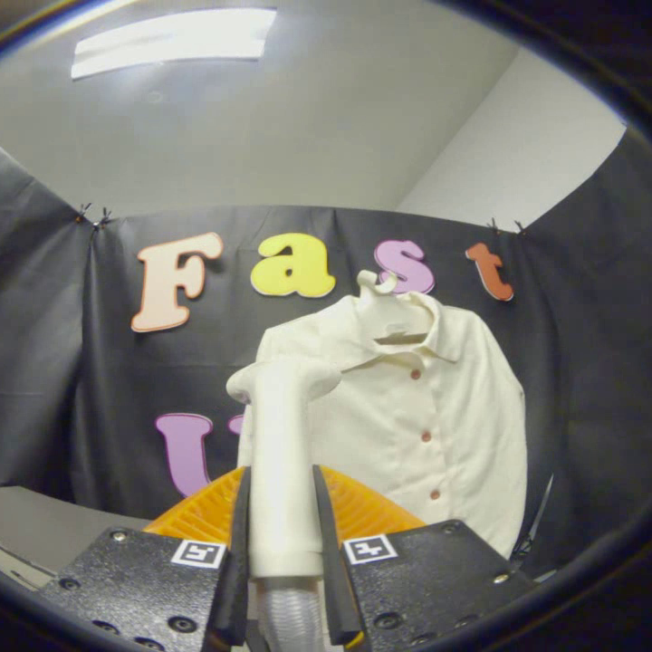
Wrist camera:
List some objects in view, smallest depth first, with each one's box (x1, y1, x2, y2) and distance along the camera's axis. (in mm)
- white button-up shirt: [256, 292, 527, 558]; 350 mm
- white clothes hanger: [357, 270, 434, 341]; 442 mm
- purple letter: [156, 413, 213, 496]; 658 mm
- orange letter: [131, 232, 223, 332]; 747 mm
- yellow letter: [251, 233, 335, 298]; 821 mm
- purple letter: [374, 240, 435, 294]; 890 mm
- orange letter: [465, 243, 513, 302]; 917 mm

